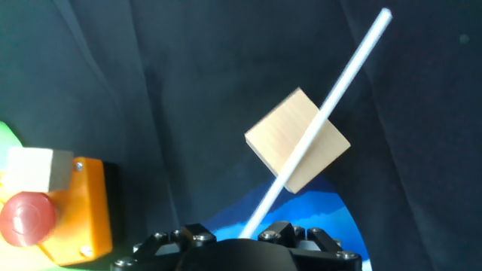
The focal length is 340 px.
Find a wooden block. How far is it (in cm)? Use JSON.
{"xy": [290, 135], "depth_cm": 26.7}
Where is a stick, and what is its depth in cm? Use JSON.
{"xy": [324, 120], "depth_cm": 26.6}
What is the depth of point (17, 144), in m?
0.33
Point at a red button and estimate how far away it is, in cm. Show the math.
Pixel: (49, 207)
Edges: (28, 192), (28, 245)
Size in the image = 245 - 192 = 53 px
Physical size ≈ 3.6 cm
Depth = focal length × physical size / size in the image = 340 × 3.6 / 53 = 23.1 cm
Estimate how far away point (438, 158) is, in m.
0.32
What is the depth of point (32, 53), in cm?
34.2
